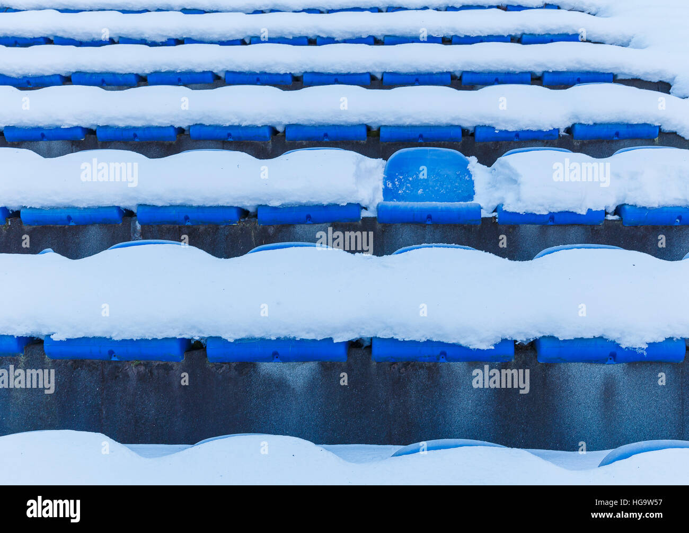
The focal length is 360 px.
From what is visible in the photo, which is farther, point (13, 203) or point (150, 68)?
point (150, 68)

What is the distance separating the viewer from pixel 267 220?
2205mm

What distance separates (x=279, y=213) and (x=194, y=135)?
1050 millimetres

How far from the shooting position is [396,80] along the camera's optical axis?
3045mm

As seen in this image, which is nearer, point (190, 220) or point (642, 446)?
point (642, 446)

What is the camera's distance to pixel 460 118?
2516 millimetres

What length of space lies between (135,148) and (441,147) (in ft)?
7.26

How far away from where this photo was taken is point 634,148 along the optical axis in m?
2.30

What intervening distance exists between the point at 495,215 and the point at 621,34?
2.90m

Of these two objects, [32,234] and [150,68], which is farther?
[150,68]

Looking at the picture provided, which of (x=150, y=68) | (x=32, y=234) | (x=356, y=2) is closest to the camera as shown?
(x=32, y=234)

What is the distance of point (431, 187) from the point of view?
7.73 feet

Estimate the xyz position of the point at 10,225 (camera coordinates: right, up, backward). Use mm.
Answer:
(-2139, 260, -2338)

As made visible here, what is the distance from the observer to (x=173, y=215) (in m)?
2.23

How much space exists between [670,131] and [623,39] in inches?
62.7

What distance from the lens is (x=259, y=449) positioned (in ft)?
5.10

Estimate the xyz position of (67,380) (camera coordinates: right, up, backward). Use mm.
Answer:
(-1523, -624, -2002)

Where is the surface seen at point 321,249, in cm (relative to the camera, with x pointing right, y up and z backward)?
(-11, 9, -186)

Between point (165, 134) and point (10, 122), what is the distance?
1.14 m

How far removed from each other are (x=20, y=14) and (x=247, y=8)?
227 cm

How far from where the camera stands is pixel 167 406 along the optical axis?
1960 millimetres

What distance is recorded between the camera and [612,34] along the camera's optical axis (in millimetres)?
3541

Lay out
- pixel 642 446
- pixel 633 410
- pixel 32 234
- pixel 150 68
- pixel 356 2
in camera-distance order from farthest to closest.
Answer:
1. pixel 356 2
2. pixel 150 68
3. pixel 32 234
4. pixel 633 410
5. pixel 642 446
